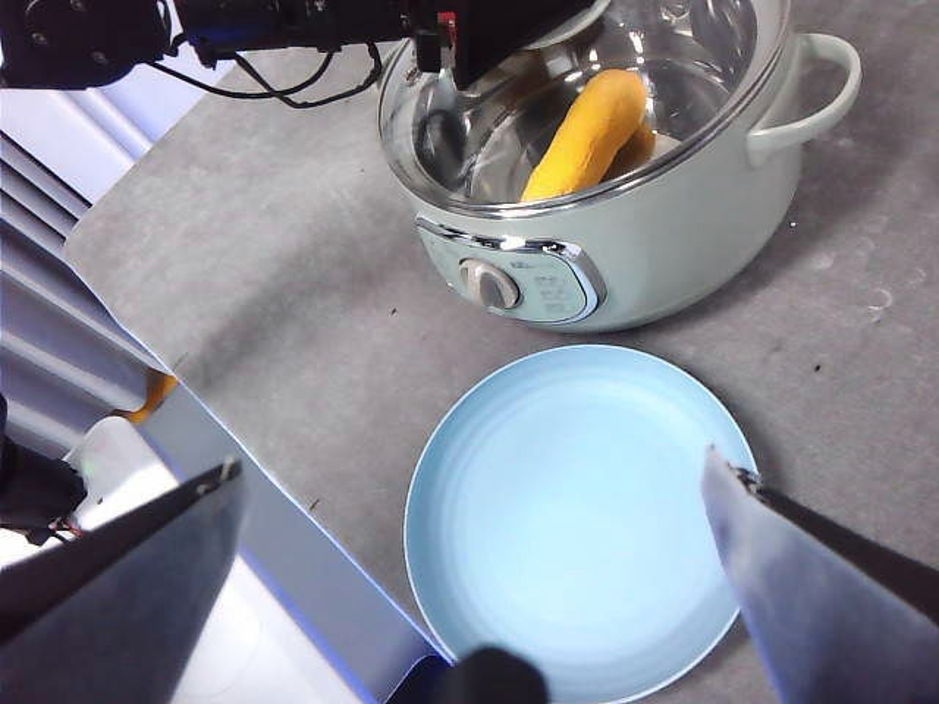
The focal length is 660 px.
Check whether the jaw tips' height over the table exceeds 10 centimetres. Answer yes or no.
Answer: Yes.
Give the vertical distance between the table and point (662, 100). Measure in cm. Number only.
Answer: 4.5
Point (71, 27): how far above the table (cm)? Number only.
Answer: 27.7
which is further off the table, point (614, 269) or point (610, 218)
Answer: point (610, 218)
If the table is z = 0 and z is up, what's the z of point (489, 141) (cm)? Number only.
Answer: 5.5
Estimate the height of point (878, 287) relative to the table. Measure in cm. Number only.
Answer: 0.0
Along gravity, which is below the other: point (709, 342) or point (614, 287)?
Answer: point (709, 342)
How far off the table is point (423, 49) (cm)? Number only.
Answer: 17.5
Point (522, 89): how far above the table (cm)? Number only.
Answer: 6.3
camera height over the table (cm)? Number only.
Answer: 37.3
